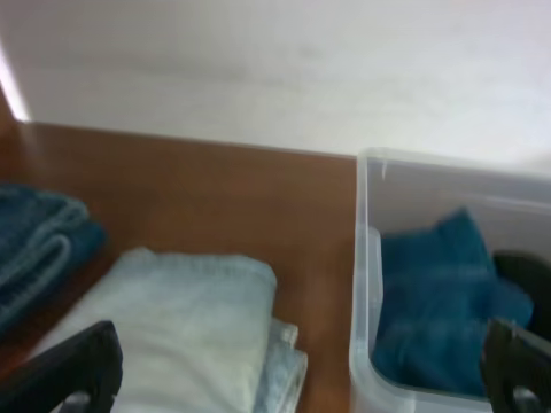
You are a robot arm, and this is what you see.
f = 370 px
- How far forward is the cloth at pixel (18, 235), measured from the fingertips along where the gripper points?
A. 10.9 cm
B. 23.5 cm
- B
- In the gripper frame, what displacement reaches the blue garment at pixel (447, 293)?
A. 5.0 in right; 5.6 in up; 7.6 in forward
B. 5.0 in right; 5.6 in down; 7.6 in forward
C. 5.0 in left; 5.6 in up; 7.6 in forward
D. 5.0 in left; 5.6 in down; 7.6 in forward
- B
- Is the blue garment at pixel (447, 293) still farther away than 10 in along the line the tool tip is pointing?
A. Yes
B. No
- B
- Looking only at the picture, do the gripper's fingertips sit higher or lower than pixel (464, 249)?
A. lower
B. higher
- A
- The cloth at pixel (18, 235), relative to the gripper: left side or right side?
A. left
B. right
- A
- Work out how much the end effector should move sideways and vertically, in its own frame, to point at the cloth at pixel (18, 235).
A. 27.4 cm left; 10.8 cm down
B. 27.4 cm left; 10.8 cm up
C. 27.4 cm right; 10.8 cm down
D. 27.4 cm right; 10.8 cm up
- A
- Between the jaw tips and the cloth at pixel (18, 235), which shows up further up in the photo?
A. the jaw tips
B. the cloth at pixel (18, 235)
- B
